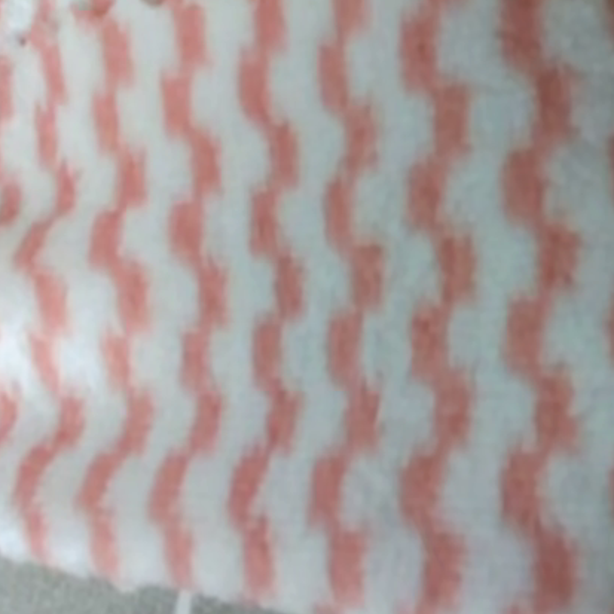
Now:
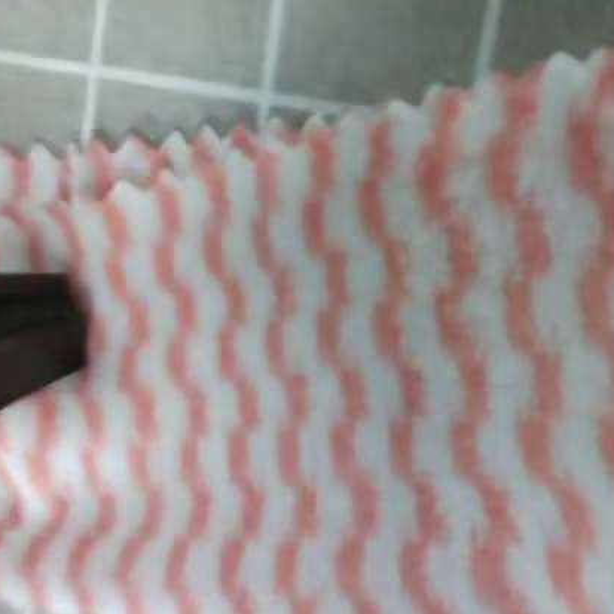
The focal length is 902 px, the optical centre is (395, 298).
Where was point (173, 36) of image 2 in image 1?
out of view
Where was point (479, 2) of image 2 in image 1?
out of view
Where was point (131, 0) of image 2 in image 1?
out of view
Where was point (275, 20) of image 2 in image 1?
out of view
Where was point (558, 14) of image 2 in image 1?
out of view
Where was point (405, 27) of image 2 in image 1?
out of view
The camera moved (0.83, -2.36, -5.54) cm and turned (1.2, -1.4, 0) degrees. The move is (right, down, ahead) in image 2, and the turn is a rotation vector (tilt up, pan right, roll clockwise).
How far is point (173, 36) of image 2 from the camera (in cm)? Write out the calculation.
In image 1: out of view, so can't triangulate
Depth by eye ≈ 21.3 cm
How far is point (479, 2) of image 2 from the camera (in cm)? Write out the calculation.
In image 1: out of view, so can't triangulate
Depth by eye ≈ 18.1 cm
